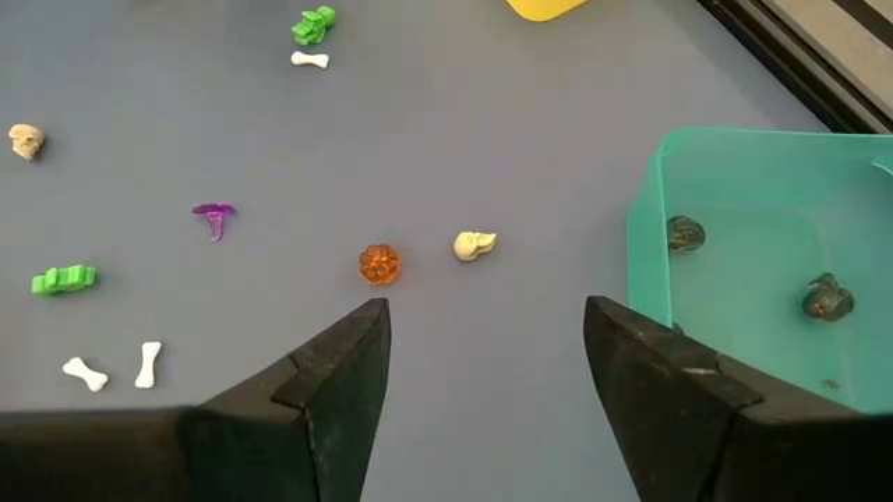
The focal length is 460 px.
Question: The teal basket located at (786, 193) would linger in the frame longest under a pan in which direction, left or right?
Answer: Right

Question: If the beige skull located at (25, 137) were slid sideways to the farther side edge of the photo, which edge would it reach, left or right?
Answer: Right

